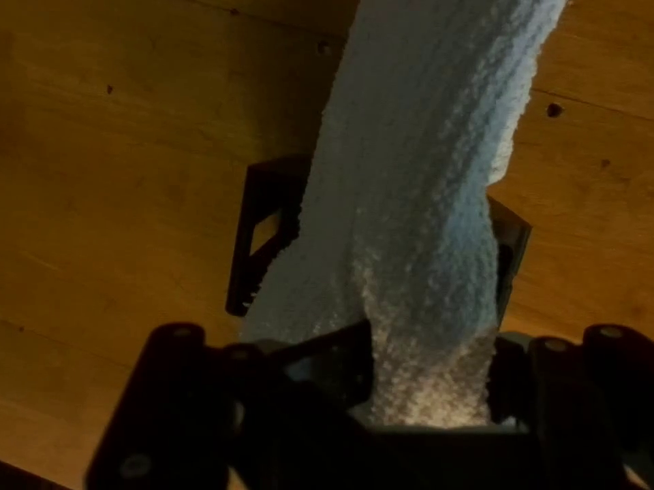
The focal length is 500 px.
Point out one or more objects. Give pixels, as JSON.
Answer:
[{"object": "towel", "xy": [418, 169]}, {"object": "box", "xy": [239, 271]}]

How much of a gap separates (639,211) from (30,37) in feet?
1.516

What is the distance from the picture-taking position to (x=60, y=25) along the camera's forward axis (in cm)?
37.3

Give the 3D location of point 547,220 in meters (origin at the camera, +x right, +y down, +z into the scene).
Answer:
(0.151, -0.017, 0.357)

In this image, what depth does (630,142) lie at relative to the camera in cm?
33.9

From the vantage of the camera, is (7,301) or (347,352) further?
(7,301)

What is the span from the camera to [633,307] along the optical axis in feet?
1.190

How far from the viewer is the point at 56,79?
1.254ft

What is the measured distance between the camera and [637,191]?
1.132 feet

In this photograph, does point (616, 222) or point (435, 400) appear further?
point (616, 222)

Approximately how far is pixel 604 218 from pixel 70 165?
15.79 inches

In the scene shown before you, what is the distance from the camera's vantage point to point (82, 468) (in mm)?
468

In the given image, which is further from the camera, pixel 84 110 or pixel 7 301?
pixel 7 301

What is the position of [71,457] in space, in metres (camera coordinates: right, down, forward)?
(-0.246, 0.206, 0.466)

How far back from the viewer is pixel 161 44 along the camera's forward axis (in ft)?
1.193

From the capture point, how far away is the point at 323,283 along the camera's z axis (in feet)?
0.548

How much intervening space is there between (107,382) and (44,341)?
70mm

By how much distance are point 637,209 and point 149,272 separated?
1.183ft
